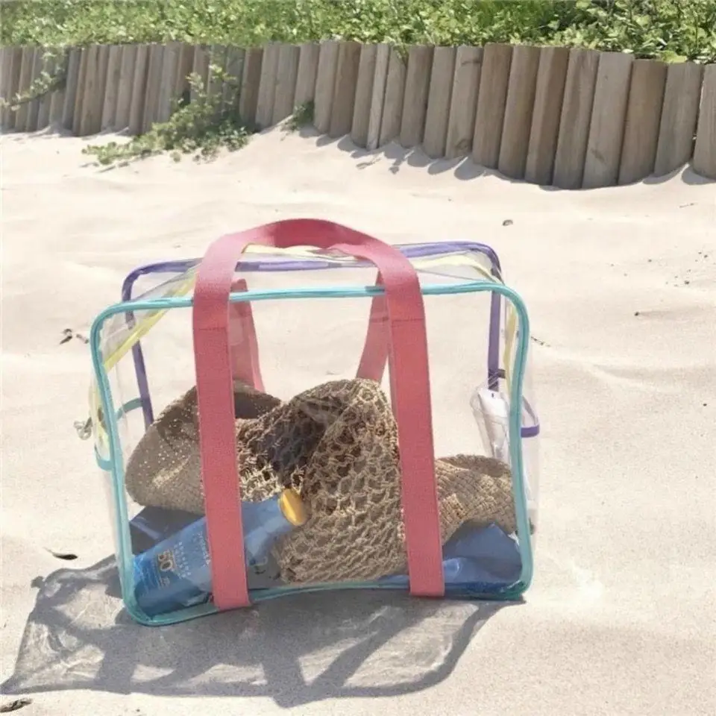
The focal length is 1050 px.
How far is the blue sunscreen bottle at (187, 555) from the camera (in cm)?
155.4
